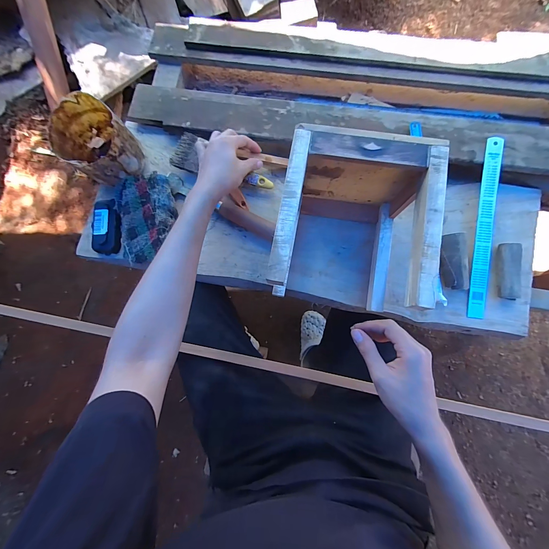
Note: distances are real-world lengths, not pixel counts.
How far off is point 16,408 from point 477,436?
6.005ft

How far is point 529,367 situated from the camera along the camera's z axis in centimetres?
105.4

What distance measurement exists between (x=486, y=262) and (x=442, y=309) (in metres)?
0.115

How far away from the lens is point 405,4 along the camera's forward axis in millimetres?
1333

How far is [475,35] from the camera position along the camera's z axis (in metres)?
1.299

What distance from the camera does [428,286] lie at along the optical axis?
28.8cm

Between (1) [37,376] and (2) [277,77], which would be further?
(1) [37,376]

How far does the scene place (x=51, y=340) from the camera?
114.7cm

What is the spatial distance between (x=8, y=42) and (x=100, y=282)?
1.199 m

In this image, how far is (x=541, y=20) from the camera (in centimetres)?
128.7

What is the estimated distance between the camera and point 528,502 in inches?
37.32

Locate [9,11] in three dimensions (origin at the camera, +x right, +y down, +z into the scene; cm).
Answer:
(-117.7, -117.2, 116.3)

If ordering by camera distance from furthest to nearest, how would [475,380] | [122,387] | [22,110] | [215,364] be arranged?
[22,110] → [475,380] → [215,364] → [122,387]

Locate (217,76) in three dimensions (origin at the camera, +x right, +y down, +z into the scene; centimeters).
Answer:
(-13.2, -46.3, 60.9)

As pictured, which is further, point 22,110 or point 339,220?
point 22,110

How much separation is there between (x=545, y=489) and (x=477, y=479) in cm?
24.0

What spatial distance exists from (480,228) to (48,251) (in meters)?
1.662

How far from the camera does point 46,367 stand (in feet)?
3.740

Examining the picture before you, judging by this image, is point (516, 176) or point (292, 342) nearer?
point (516, 176)

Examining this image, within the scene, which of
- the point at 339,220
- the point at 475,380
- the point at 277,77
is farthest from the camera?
the point at 475,380

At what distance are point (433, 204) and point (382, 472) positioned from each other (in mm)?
378

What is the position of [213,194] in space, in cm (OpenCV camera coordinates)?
(-9.3, -12.1, 39.5)

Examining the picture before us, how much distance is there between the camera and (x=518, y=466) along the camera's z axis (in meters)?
0.980
